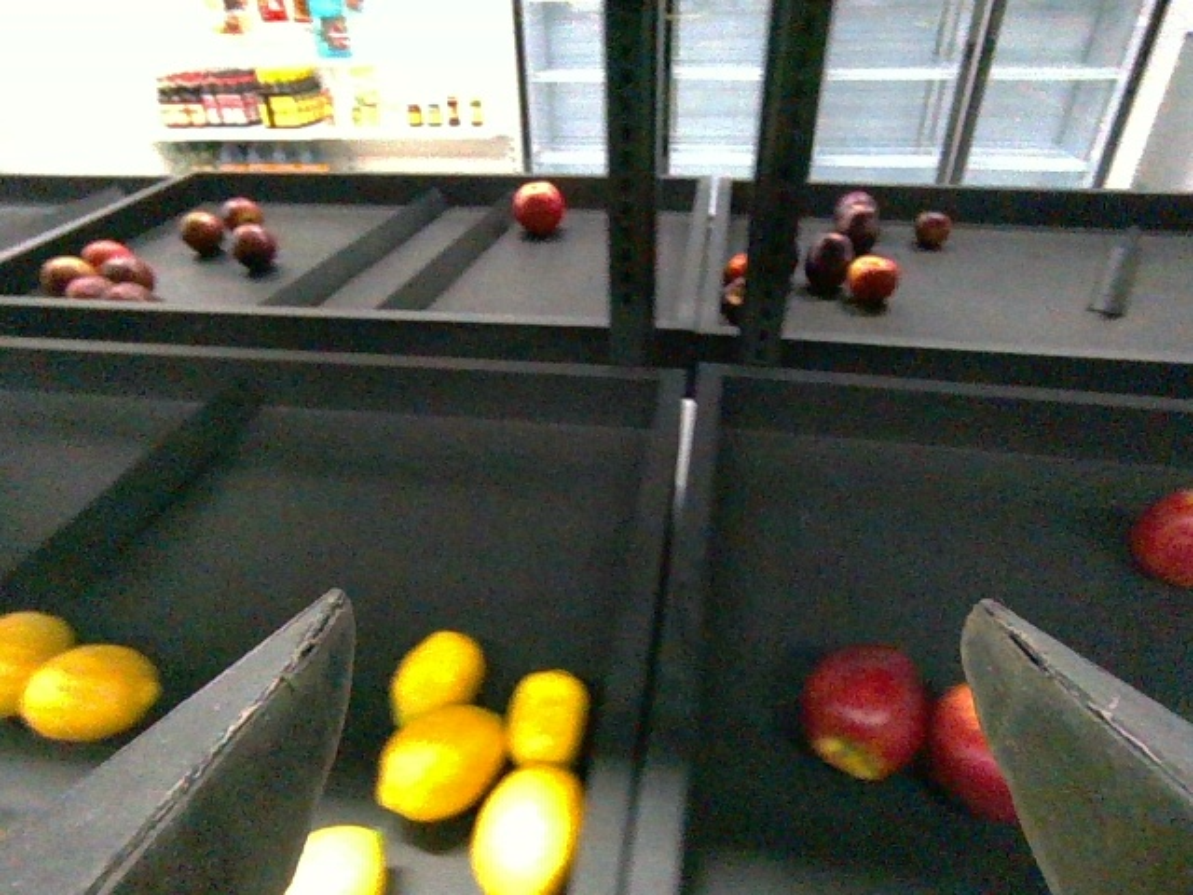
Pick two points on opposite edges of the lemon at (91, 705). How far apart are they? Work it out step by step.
True span ≈ 6.7 cm
Opposite edges: (91, 646), (91, 741)
Apparent span = 741 − 646 = 95 px
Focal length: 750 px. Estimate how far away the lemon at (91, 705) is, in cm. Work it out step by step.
Depth = focal length × true span ÷ apparent span = 750 × 6.7 ÷ 95 = 52.9 cm
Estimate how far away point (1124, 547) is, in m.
0.69
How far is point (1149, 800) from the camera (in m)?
0.07
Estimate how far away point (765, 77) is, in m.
0.70
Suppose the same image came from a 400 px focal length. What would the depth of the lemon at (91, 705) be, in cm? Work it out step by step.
Depth = focal length × true span ÷ apparent span = 400 × 6.7 ÷ 95 = 28.2 cm
